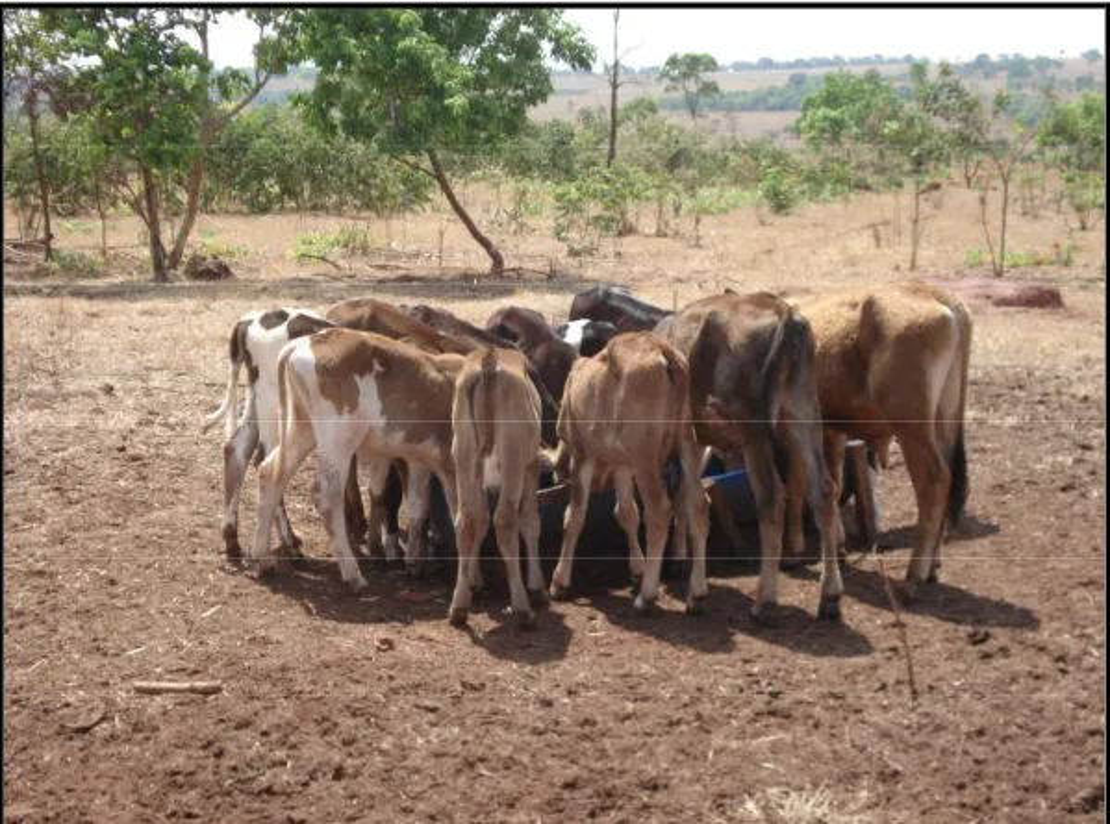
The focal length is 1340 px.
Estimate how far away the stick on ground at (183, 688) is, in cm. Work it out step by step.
Endpoints: (132, 688), (222, 688)
Physical span ≈ 34.2 cm
Span in the image = 222 − 132 = 90 px
Depth = focal length × physical span / span in the image = 1340 × 34.2 / 90 = 509.2 cm
